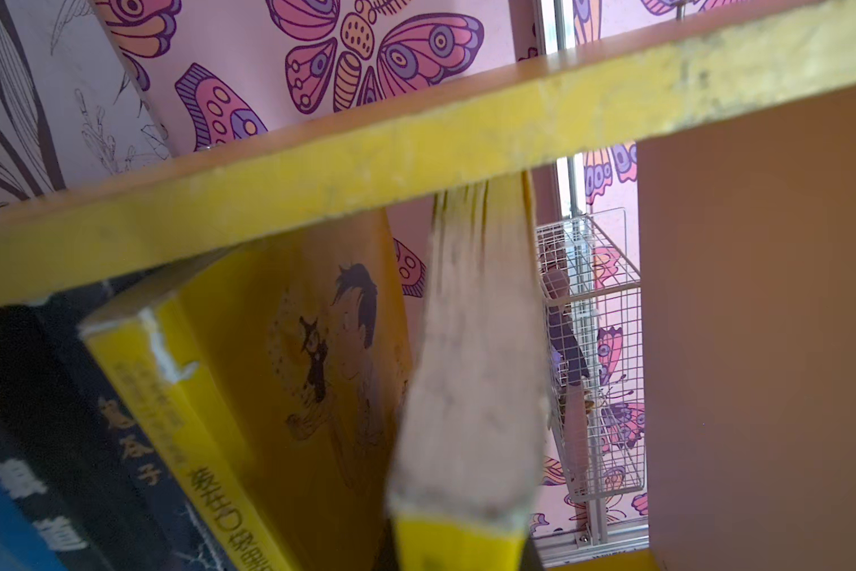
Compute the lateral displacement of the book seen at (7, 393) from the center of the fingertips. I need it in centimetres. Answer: 10.2 to the left
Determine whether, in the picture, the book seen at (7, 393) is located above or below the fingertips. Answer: above
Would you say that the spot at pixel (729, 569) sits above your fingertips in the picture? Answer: no
